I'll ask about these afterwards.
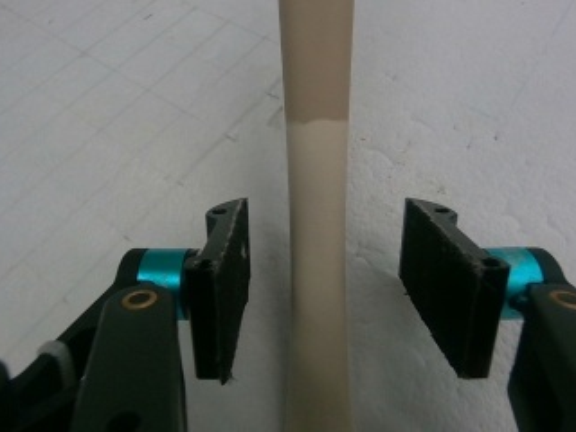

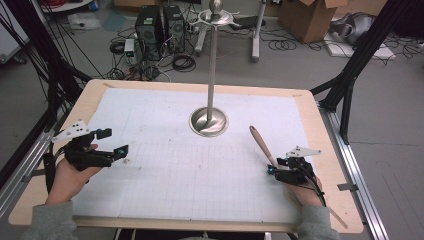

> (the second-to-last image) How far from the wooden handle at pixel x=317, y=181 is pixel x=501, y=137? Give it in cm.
Around 7.9 centimetres.
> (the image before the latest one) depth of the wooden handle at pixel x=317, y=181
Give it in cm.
Around 8.9 centimetres.
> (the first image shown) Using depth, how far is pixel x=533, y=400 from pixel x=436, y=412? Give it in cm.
Around 3.7 centimetres.
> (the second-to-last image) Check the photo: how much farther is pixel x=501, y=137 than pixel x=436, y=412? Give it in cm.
Around 3.7 centimetres.
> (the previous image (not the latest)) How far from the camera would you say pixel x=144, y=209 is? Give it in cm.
Around 12.4 centimetres.
